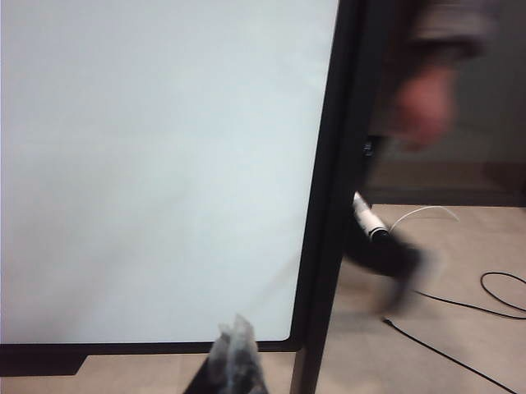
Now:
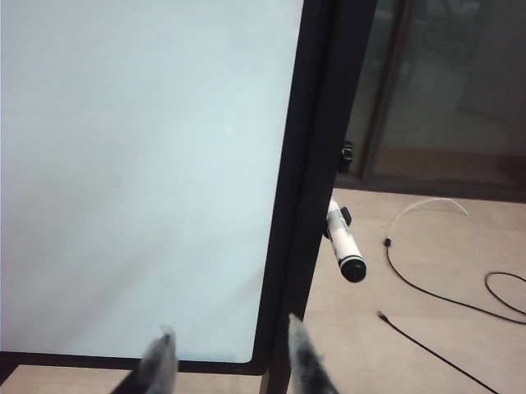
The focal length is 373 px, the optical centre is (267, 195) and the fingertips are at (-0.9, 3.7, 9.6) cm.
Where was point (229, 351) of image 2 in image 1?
[267, 332]
